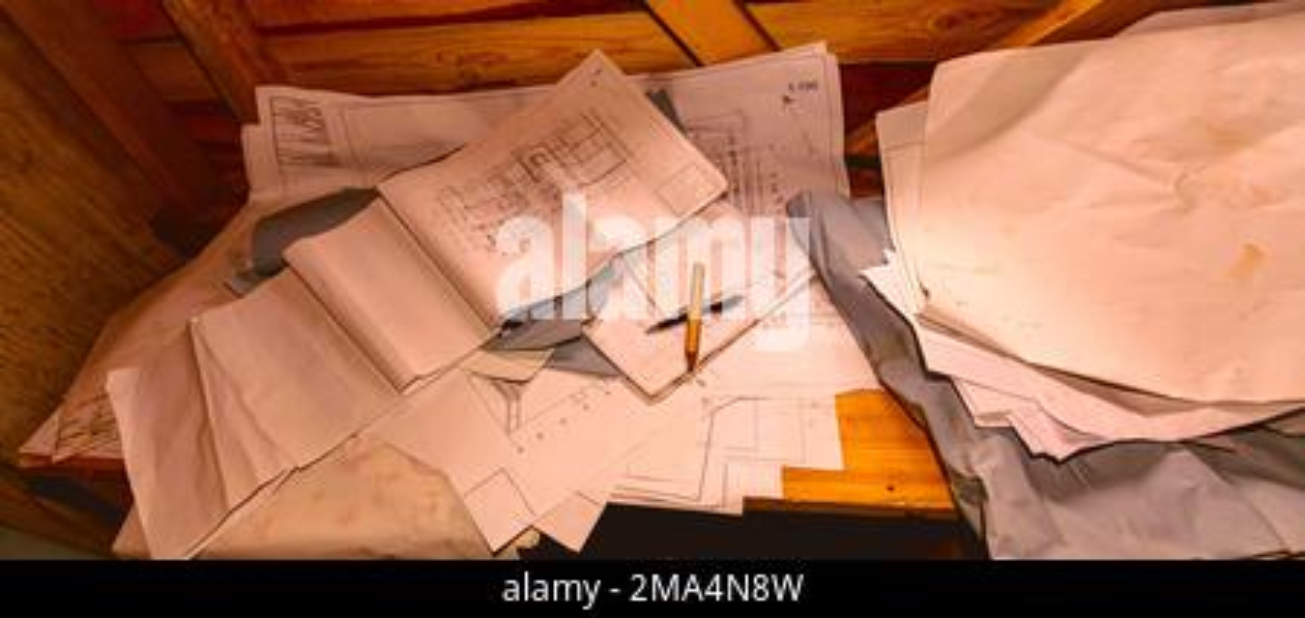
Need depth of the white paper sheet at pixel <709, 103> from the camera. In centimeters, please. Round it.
Roughly 126 cm.
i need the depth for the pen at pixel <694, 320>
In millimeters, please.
Roughly 1091 mm.
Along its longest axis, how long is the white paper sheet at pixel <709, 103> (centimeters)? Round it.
Roughly 82 cm.
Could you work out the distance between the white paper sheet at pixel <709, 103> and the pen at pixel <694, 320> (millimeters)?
Roughly 343 mm.
